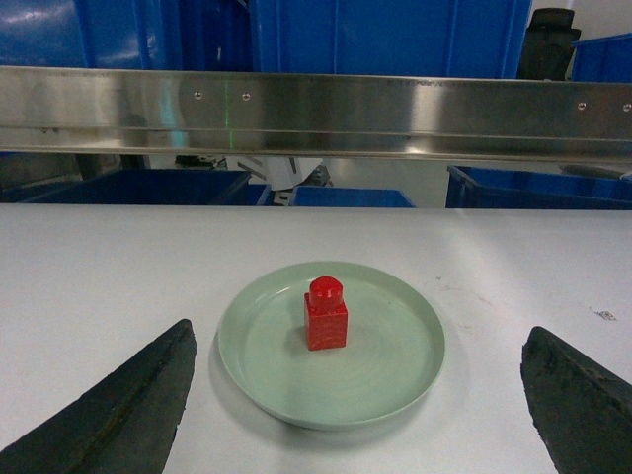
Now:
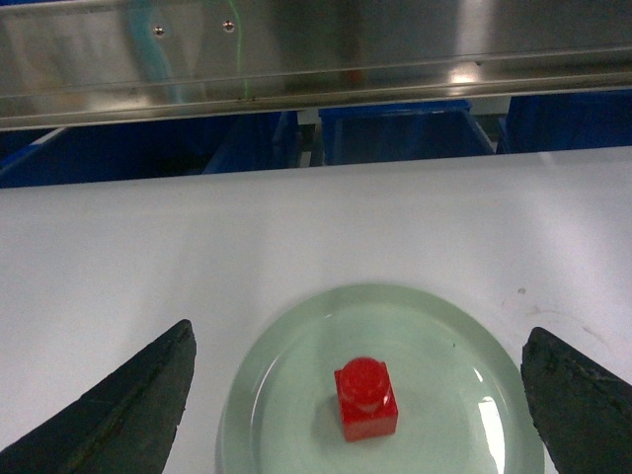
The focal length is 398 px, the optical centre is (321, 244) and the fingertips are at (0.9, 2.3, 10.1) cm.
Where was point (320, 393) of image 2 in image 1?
[290, 326]
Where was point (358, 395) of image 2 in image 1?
[322, 297]
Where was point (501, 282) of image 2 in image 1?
[424, 273]
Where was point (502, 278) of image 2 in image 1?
[425, 271]
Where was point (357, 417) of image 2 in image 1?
[320, 316]
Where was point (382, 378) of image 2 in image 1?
[339, 290]
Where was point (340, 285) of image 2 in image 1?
[309, 262]
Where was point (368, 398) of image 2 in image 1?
[329, 300]
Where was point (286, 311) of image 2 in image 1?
[268, 273]
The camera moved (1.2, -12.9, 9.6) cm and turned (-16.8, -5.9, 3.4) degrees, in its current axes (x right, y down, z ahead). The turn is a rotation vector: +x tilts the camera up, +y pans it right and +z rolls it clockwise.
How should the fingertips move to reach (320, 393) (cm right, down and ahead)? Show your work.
Same point in image 1: (290, 326)
Lens distortion: small
With the camera's turn undone = (290, 326) rotated by (16.8, 5.9, -3.4) degrees = (333, 208)
Shift in y = 208 - 393 = -185 px
Pixels from centre = 208 - 244 = -36 px
Depth = (focal length * move down - pixels from centre * move ahead) / shift = (398 * (-12.9) - (-36) * 9.6) / (-185) = (-5134.2 - (-345.6)) / (-185) = -4788.6 / (-185) = 25.9 cm
Right of the camera = (x - centre x) * depth / focal length = (320 - 321) * 25.9 / 398 = -0.1 cm
Down from the camera = (y - centre y) * depth / focal length = (393 - 244) * 25.9 / 398 = 9.7 cm
Offset = (right, down, depth) - fingertips = (-0.1, 9.7, 25.9) - (0.9, 2.3, 10.1) = (-1.0, 7.4, 15.8) cm
Would closing now pinch that exact spot? no
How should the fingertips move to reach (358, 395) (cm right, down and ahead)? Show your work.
Same point in image 1: (322, 297)
Lens distortion: small
With the camera's turn undone = (322, 297) rotated by (16.8, 5.9, -3.4) degrees = (363, 178)
Shift in y = 178 - 395 = -217 px
Pixels from centre = 178 - 244 = -66 px
Depth = (focal length * move down - pixels from centre * move ahead) / shift = (398 * (-12.9) - (-66) * 9.6) / (-217) = (-5134.2 - (-633.6)) / (-217) = -4500.6 / (-217) = 20.7 cm
Right of the camera = (x - centre x) * depth / focal length = (358 - 321) * 20.7 / 398 = 1.9 cm
Down from the camera = (y - centre y) * depth / focal length = (395 - 244) * 20.7 / 398 = 7.9 cm
Offset = (right, down, depth) - fingertips = (1.9, 7.9, 20.7) - (0.9, 2.3, 10.1) = (1.0, 5.6, 10.6) cm
Would closing now pinch that exact spot? no
